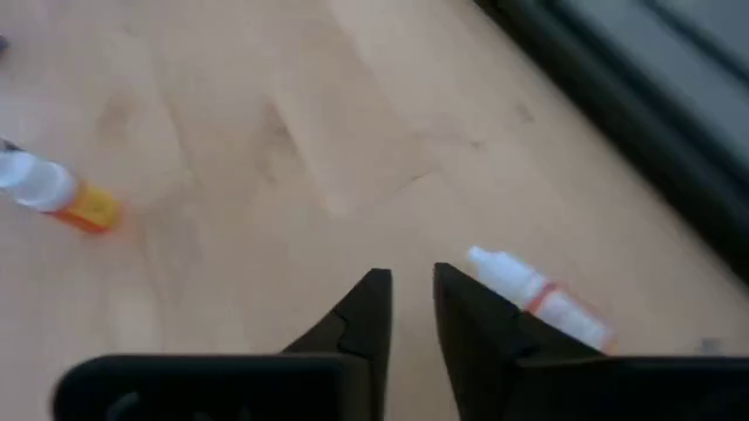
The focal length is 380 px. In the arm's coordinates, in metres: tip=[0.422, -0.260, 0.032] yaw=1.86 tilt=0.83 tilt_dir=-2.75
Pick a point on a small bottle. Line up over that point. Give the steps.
Small bottle: at (508, 276)
Going straight down, the gripper lands at: (414, 299)
Offset right in the image ~ 0.032 m
Offset up in the image ~ 0.007 m
Image right, in the arm's axes = (cos(yaw), sin(yaw)) = (cos(1.86), sin(1.86)) = (-0.285, 0.958)
Image up, in the arm's axes = (-sin(yaw), cos(yaw)) = (-0.958, -0.285)
Move = offset right * image right + offset up * image up = 0.032 * (-0.285, 0.958) + 0.007 * (-0.958, -0.285) = (-0.016, 0.029) m
Target = tip + move = (0.422, -0.260) + (-0.016, 0.029) = (0.406, -0.231) m
Distance to move = sqrt((-0.016)**2 + 0.029**2) = 0.033 m
Already lined up (within 0.02 m)? 0.033 >= 0.02, so no
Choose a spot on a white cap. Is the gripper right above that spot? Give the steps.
White cap: at (40, 185)
Going straight down, the gripper lands at: (414, 299)
Offset right in the image ~ -0.127 m
Offset up in the image ~ 0.034 m
Image right, in the arm's axes = (cos(yaw), sin(yaw)) = (cos(1.86), sin(1.86)) = (-0.285, 0.958)
Image up, in the arm's axes = (-sin(yaw), cos(yaw)) = (-0.958, -0.285)
Move = offset right * image right + offset up * image up = -0.127 * (-0.285, 0.958) + 0.034 * (-0.958, -0.285) = (0.004, -0.131) m
Target = tip + move = (0.422, -0.260) + (0.004, -0.131) = (0.426, -0.391) m
Distance to move = sqrt(0.004**2 + (-0.131)**2) = 0.131 m
Lined up (within 0.02 m)? 0.131 >= 0.02, so no
